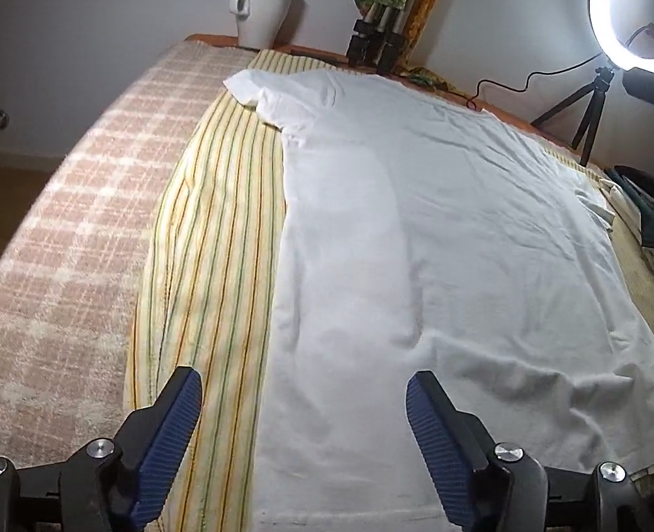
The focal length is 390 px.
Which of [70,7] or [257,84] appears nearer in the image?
[257,84]

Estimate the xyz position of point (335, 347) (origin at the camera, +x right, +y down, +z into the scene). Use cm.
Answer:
(0.5, 4.4, 20.6)

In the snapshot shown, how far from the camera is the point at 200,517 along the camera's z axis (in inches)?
5.41

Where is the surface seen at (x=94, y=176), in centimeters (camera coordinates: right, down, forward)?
(-17.8, -7.0, 25.2)

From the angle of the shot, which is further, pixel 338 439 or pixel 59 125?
pixel 59 125

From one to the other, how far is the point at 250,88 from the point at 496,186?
279 millimetres

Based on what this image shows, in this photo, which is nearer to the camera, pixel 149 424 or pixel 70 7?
pixel 149 424

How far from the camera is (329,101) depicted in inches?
15.65

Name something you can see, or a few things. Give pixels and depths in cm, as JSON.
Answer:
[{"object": "pink checked towel", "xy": [57, 250], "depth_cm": 20.3}, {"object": "yellow striped cloth", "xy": [221, 225], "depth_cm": 24.6}, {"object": "white T-shirt", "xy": [454, 238], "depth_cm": 29.7}]

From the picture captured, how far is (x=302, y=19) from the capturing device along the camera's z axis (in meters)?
0.52

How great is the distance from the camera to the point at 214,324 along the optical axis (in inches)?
7.88

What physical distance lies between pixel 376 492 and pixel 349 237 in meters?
0.16

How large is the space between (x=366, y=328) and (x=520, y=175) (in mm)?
329

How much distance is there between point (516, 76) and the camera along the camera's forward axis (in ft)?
1.88

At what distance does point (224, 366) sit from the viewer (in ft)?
0.61

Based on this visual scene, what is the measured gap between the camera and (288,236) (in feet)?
0.82

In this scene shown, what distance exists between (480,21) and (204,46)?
44.0 centimetres

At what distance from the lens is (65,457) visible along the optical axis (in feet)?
0.44
